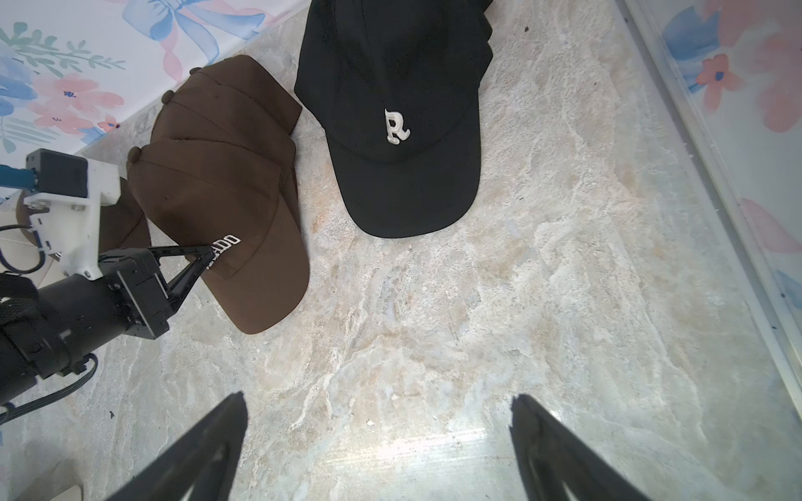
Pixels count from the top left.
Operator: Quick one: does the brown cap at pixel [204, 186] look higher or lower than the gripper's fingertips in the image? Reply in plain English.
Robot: In the image, the brown cap at pixel [204, 186] appears higher than the gripper's fingertips.
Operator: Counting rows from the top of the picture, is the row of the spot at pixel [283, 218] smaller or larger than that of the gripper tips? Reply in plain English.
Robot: The row number is smaller for the spot at pixel [283, 218].
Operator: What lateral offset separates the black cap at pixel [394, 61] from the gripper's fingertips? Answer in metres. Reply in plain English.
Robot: Roughly 0.007 metres to the right for the black cap at pixel [394, 61].
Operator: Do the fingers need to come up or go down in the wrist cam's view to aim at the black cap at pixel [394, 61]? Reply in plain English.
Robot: Shift up.
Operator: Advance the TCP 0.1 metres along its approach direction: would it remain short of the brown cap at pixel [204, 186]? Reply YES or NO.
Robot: YES
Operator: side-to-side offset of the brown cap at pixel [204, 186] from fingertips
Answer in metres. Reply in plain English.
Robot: 0.182 metres to the left, more or less.
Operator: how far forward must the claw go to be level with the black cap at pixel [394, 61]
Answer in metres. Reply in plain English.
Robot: 0.217 metres.
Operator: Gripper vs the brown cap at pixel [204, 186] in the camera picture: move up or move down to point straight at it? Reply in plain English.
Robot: Shift up.
